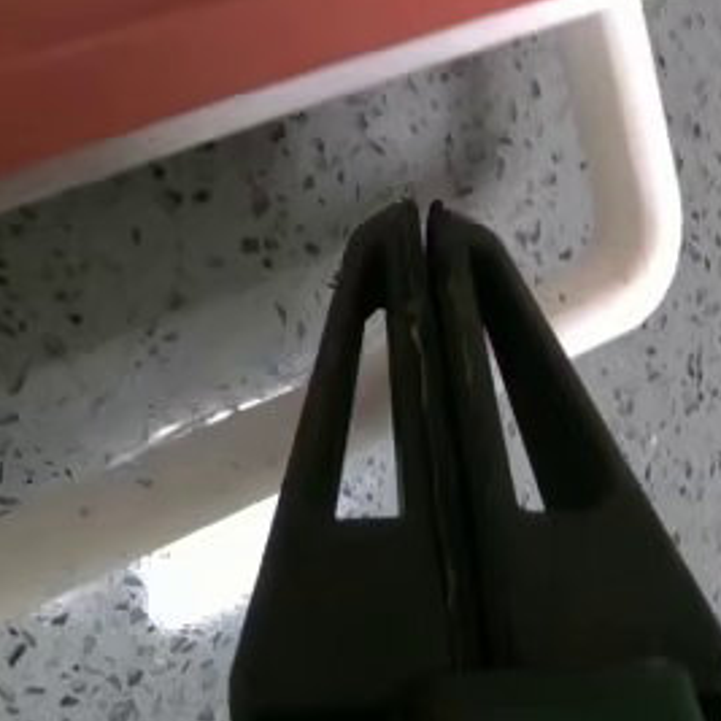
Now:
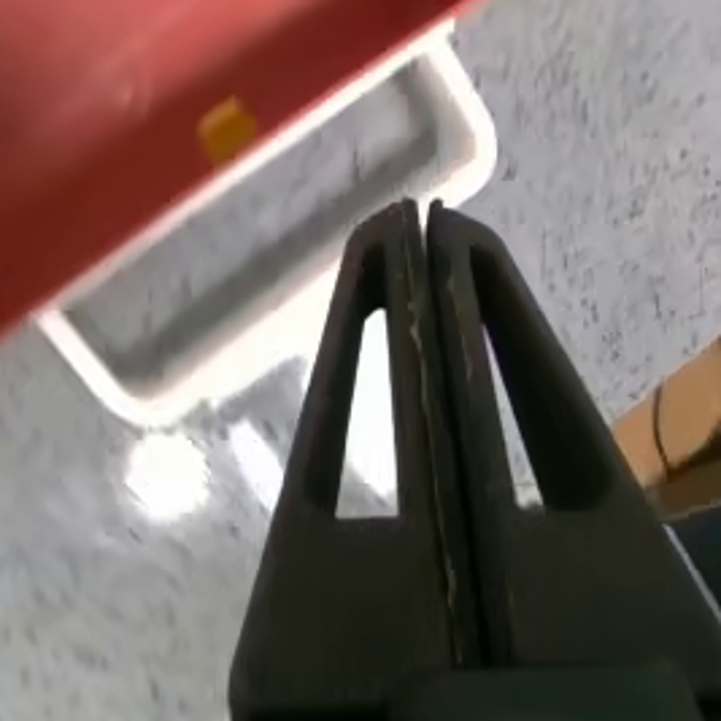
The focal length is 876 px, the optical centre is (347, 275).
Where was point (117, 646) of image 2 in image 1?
out of view
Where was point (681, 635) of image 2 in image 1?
on the gripper
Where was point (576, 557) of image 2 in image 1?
on the gripper
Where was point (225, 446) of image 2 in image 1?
out of view
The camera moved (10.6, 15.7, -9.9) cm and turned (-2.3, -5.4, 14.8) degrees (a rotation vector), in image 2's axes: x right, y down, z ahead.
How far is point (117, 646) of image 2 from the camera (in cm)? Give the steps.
Same point in image 1: out of view, so can't triangulate
Estimated depth ≈ 29.1 cm
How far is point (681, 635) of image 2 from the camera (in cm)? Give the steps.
Same point in image 1: it moves with the camera, so can't triangulate
Estimated depth ≈ 6.8 cm
